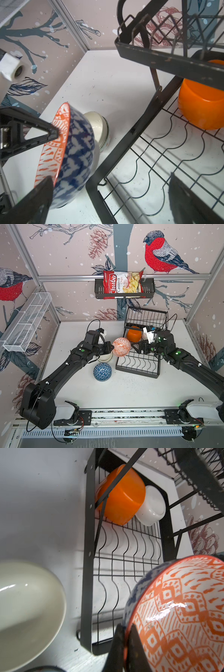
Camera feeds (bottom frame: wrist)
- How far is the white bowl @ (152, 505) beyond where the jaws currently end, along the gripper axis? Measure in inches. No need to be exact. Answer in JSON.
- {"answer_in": 13}
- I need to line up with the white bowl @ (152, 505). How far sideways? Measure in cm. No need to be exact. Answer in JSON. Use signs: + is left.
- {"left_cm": -8}
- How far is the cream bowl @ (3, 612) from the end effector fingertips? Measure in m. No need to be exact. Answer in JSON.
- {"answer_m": 0.19}
